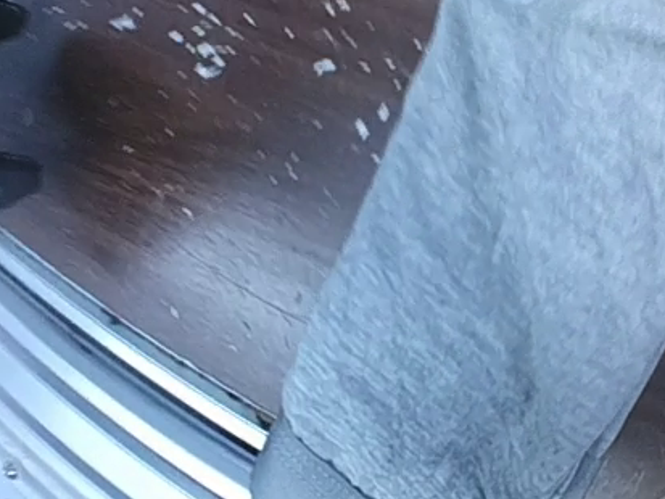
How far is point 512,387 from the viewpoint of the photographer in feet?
0.399

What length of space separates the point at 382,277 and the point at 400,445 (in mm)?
42

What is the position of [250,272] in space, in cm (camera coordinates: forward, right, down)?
(17.8, -2.7, 0.8)

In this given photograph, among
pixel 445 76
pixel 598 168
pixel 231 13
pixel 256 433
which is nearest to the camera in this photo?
pixel 598 168

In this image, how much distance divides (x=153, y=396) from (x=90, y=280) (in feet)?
0.174

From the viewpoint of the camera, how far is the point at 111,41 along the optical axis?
0.650ft

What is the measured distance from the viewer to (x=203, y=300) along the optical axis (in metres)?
0.185

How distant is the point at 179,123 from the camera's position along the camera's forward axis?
18.6 centimetres

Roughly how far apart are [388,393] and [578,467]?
0.052 m

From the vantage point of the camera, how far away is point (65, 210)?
208 millimetres

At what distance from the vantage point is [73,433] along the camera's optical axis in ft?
0.702

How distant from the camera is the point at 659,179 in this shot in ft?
0.340

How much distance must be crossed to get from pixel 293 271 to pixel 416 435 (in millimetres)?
67

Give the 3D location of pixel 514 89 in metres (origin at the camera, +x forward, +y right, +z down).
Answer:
(0.115, 0.040, -0.037)

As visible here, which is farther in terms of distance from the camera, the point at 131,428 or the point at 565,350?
the point at 131,428

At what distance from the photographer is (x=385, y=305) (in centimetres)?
13.3

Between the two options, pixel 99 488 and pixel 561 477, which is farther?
pixel 99 488

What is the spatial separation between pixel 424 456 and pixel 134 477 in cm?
13.5

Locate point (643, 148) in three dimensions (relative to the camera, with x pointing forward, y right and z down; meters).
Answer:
(0.104, 0.067, -0.023)

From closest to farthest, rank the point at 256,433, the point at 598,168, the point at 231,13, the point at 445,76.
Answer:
1. the point at 598,168
2. the point at 445,76
3. the point at 231,13
4. the point at 256,433

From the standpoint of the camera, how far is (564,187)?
0.111 metres

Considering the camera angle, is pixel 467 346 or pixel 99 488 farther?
pixel 99 488

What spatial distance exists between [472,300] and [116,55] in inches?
6.48
